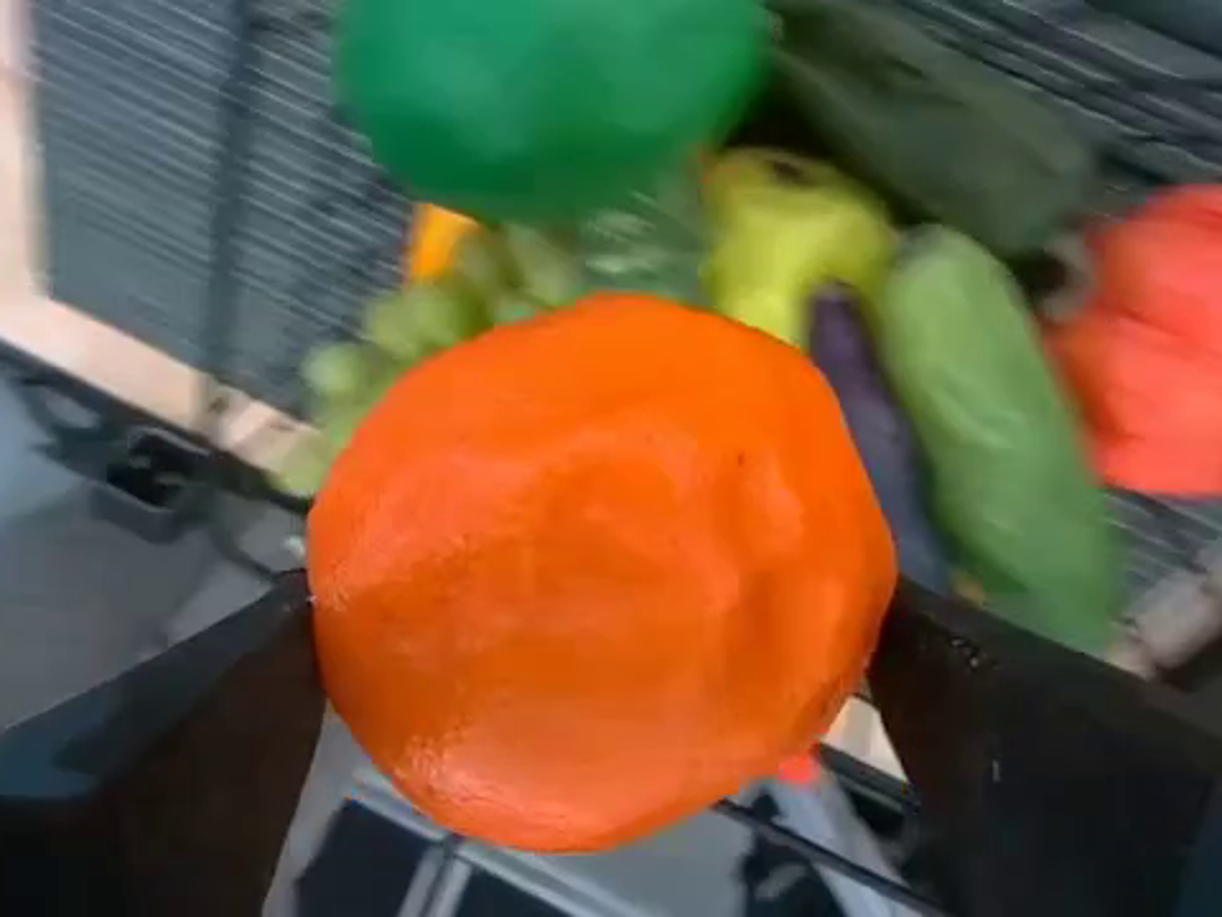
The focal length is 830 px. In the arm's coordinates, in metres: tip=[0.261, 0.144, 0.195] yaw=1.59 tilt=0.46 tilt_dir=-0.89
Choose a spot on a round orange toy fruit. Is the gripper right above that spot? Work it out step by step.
Round orange toy fruit: at (604, 561)
Spot straight below the gripper: (606, 604)
Offset right in the picture ≈ 0.003 m
Offset up in the picture ≈ 0.023 m
Picture right, in the arm's axes = (cos(yaw), sin(yaw)) = (cos(1.59), sin(1.59)) = (-0.019, 1.000)
Picture up, in the arm's axes = (-sin(yaw), cos(yaw)) = (-1.000, -0.019)
Move = offset right × picture right + offset up × picture up = 0.003 × (-0.019, 1.000) + 0.023 × (-1.000, -0.019) = (-0.023, 0.003) m
Target = tip + move = (0.261, 0.144) + (-0.023, 0.003) = (0.238, 0.147) m
Distance to move = √((-0.023)² + 0.003²) = 0.023 m
Lined up (within 0.02 m)? 0.023 ≥ 0.02, so no
